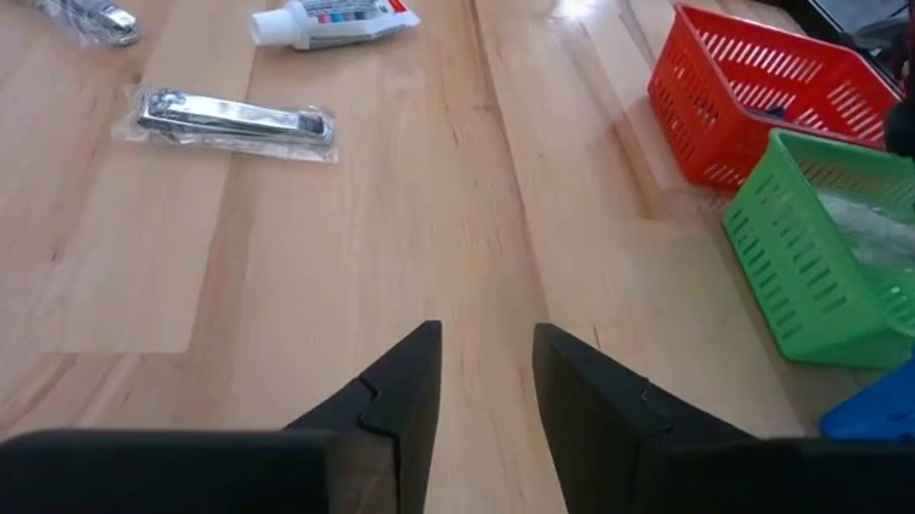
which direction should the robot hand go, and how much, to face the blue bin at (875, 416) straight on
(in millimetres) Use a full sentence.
Lining up the fingers on the blue bin at (875, 416) means moving them 153 mm right and 64 mm down.
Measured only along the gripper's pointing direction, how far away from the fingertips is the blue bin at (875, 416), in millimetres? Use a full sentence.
The axial distance from the jaws to the blue bin at (875, 416) is 50 mm.
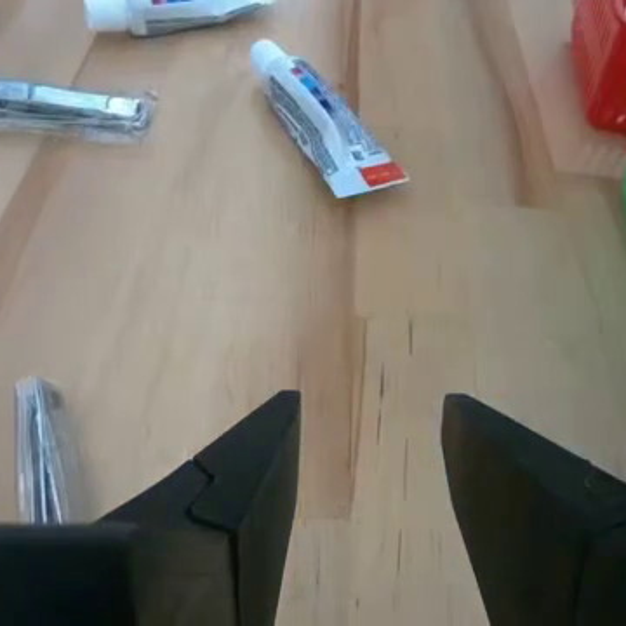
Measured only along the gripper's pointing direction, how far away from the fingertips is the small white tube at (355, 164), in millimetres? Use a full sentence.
The axial distance from the jaws to the small white tube at (355, 164) is 147 mm.
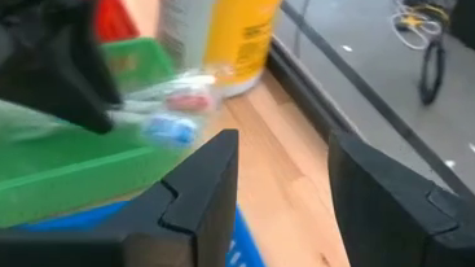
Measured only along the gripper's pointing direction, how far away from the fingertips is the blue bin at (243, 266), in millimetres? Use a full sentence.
The axial distance from the jaws to the blue bin at (243, 266) is 80 mm.
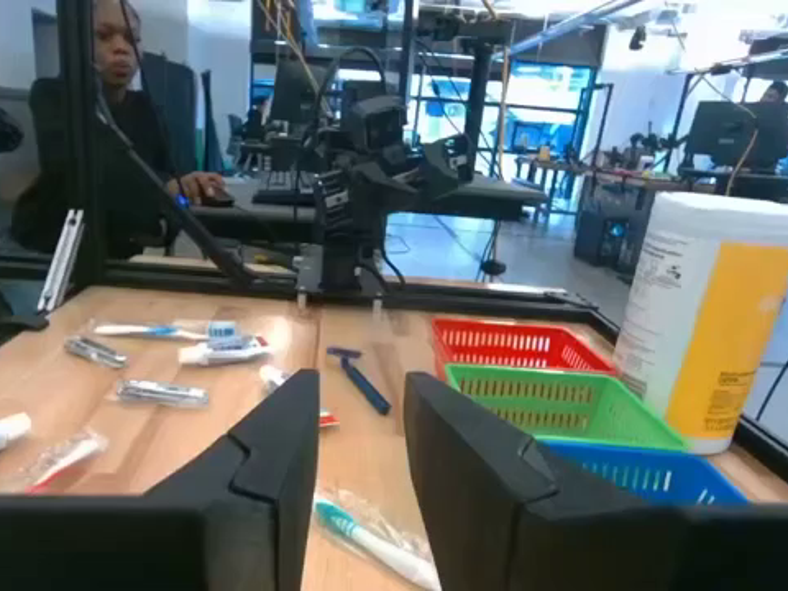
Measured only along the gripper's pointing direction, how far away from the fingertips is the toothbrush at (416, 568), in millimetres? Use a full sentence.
The axial distance from the jaws to the toothbrush at (416, 568) is 135 mm.
